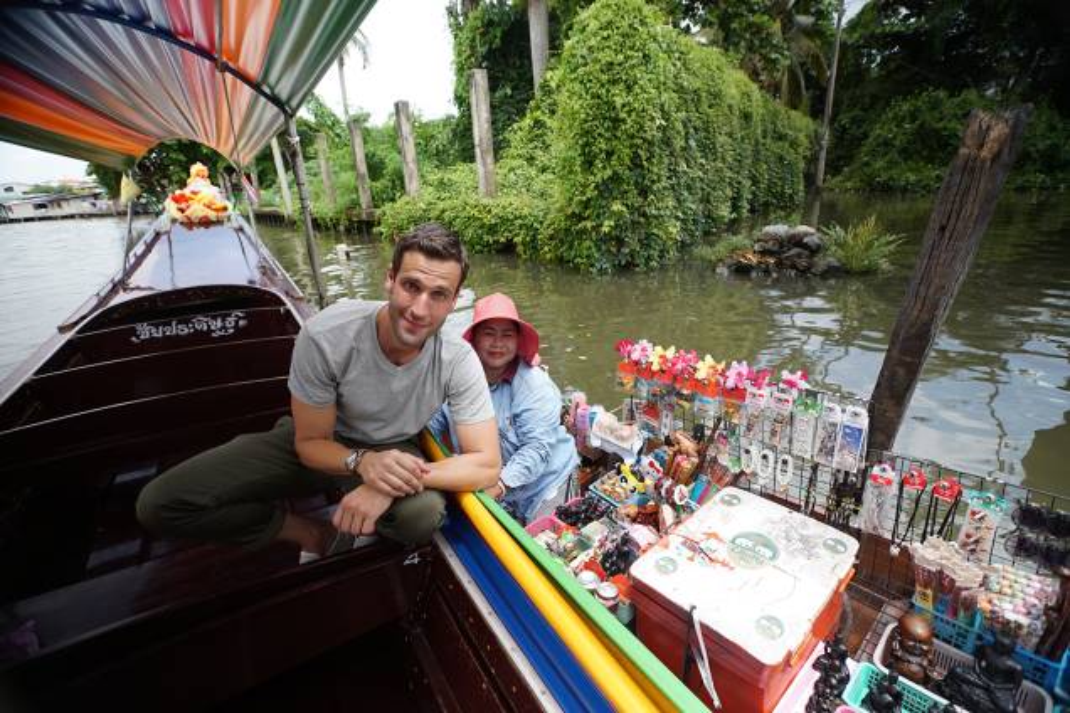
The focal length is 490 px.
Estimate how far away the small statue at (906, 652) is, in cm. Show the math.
Edges: (911, 611), (912, 680)
Real size ~ 26.0 cm
Size in the image = sqrt((912 - 911)**2 + (680 - 611)**2) = 69 px
Distance = focal length * real size / size in the image = 490 * 26.0 / 69 = 184.6 cm
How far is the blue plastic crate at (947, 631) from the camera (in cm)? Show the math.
Edges: (911, 607), (982, 619)
Real size ~ 29.0 cm
Size in the image = sqrt((982 - 911)**2 + (619 - 607)**2) = 72 px
Distance = focal length * real size / size in the image = 490 * 29.0 / 72 = 197.4 cm
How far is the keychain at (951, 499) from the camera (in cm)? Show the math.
Edges: (949, 475), (940, 536)
Real size ~ 26.9 cm
Size in the image = sqrt((949 - 940)**2 + (536 - 475)**2) = 62 px
Distance = focal length * real size / size in the image = 490 * 26.9 / 62 = 212.6 cm
